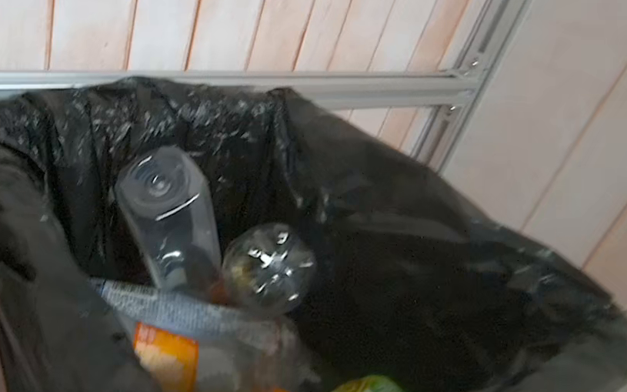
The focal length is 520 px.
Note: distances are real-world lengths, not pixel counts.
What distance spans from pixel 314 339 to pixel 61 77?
30.3 cm

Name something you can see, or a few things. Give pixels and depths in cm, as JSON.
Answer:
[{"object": "plastic bottles", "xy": [191, 309], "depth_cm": 37.2}]

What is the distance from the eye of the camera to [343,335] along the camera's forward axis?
45.7 centimetres

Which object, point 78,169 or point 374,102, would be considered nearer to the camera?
point 78,169

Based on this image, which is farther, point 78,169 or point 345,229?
point 345,229

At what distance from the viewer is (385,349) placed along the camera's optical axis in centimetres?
43.3

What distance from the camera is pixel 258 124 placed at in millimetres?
460

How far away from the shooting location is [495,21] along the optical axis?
2.430 feet

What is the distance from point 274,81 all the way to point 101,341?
1.210 feet

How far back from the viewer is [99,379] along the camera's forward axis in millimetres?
168

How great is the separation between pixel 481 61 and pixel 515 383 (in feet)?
1.827

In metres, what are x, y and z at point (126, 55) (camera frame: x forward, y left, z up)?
(0.438, 0.166, 0.119)

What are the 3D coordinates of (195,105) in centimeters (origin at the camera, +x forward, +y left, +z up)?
(40.9, 9.5, 6.8)

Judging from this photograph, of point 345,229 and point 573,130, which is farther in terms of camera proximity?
point 573,130

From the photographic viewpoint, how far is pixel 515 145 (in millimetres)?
776

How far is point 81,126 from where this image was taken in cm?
33.3

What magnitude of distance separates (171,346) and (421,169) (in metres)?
0.210

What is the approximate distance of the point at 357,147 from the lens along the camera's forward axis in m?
0.429
